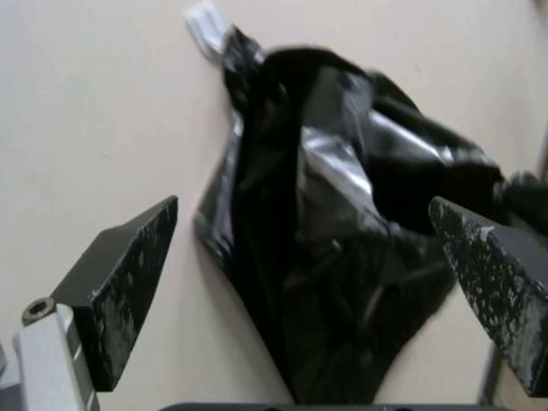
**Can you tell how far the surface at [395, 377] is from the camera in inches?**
20.4

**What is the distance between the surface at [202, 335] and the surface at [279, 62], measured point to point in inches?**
10.4

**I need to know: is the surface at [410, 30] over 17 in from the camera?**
Yep

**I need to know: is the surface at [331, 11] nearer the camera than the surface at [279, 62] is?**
Nope

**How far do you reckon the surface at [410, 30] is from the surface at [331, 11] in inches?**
9.2

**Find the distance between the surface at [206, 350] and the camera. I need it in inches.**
14.0

